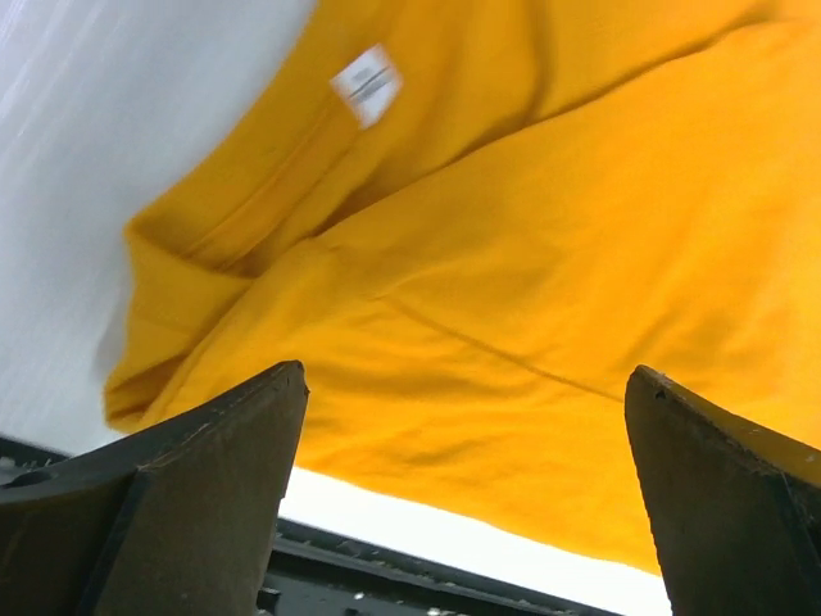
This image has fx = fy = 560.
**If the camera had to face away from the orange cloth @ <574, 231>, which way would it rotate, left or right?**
Left.

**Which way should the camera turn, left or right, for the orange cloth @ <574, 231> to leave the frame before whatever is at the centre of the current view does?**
Left.

